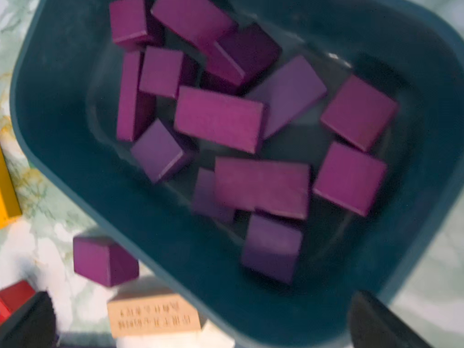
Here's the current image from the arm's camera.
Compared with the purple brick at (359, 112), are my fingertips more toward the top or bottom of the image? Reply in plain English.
The fingertips are nearer the bottom of the image than the purple brick at (359, 112).
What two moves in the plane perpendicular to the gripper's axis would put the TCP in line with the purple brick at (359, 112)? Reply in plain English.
Move the gripper 87 mm to the right and 25 mm up.
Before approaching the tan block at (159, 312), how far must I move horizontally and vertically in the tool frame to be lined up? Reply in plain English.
Aligning the claw with the tan block at (159, 312) in the gripper's own frame takes 25 mm to the left and 112 mm down.
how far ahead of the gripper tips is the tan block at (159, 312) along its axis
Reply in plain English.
It's 77 mm.
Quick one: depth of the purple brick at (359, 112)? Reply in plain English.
162 mm or so.
